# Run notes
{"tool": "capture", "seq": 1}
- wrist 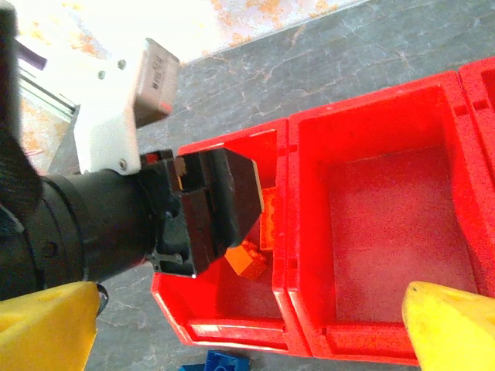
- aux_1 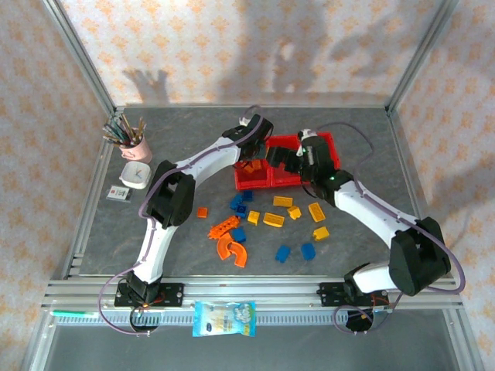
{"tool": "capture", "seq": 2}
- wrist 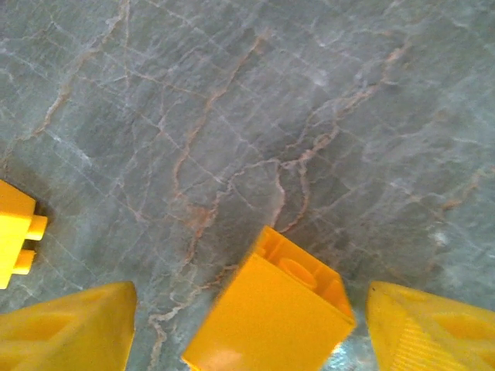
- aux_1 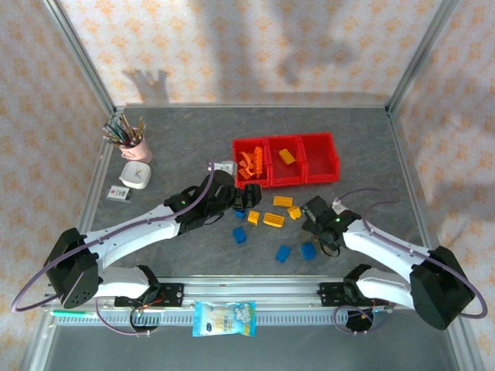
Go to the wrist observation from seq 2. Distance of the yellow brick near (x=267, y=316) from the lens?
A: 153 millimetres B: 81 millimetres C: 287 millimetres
B

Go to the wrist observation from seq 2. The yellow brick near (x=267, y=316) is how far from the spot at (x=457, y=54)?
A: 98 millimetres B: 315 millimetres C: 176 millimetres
A

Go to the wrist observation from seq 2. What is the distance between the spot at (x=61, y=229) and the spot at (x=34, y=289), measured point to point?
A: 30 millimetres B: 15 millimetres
A

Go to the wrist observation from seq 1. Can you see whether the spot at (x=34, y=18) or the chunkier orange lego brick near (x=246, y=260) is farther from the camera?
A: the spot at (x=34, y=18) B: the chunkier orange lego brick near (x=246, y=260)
A

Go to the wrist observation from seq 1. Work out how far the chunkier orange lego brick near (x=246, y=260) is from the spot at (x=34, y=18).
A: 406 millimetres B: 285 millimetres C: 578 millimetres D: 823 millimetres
C

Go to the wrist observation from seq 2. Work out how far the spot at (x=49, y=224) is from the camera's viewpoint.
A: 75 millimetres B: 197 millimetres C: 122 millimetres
C

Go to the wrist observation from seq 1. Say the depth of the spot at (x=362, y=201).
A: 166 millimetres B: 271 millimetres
B

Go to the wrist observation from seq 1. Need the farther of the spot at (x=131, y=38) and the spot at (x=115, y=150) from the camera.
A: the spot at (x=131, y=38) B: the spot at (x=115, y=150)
A

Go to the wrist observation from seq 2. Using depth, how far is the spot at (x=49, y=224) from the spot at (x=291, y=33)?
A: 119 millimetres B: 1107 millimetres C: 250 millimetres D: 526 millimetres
A

